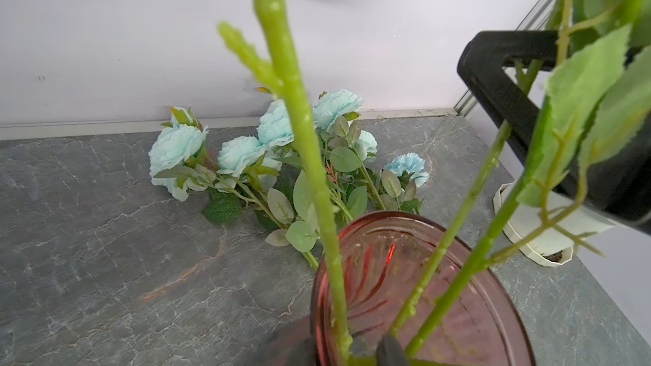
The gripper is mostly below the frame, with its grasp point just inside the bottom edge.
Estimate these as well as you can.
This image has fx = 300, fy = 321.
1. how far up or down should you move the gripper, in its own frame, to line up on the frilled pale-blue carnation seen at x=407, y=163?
down by 2.8in
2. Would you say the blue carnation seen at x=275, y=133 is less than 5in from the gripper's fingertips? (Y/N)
N
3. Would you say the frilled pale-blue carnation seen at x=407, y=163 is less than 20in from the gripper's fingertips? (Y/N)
Y
